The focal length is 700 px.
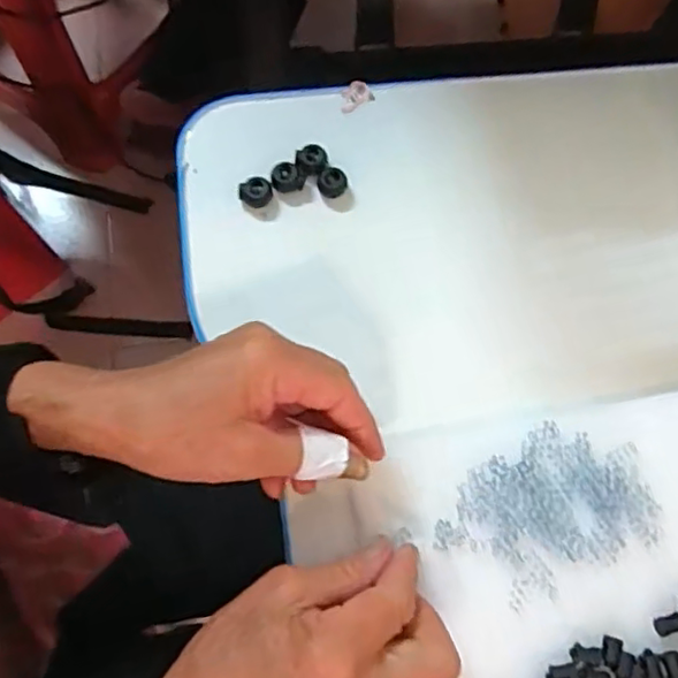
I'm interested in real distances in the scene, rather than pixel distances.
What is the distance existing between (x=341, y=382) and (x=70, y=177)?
971 millimetres

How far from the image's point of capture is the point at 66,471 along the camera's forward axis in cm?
34.8

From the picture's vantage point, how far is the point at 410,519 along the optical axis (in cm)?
36.4

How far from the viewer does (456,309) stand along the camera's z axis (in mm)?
405

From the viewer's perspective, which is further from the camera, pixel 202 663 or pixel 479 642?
pixel 479 642

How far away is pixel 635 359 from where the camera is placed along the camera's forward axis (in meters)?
0.400

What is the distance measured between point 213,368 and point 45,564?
0.822 feet

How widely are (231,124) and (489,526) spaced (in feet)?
0.910

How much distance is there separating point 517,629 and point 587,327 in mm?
171

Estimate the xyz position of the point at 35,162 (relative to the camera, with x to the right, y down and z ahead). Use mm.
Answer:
(-487, -283, 1125)

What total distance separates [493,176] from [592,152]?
66 millimetres

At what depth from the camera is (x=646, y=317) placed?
41.0cm

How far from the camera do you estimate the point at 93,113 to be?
1.071m

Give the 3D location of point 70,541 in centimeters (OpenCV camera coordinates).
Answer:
(-17.9, 13.5, 46.8)

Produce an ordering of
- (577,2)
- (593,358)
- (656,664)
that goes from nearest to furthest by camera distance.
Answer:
(656,664)
(593,358)
(577,2)

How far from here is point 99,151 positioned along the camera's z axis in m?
1.122

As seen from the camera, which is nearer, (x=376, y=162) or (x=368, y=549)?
(x=368, y=549)

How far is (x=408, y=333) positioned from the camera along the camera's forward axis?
1.312 ft

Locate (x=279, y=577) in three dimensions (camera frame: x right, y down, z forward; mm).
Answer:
(-27, 108, 319)

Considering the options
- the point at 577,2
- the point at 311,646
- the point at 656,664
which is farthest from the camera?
the point at 577,2

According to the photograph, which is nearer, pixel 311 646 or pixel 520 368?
pixel 311 646

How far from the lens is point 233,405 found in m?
0.301

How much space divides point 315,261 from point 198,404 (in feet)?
0.448
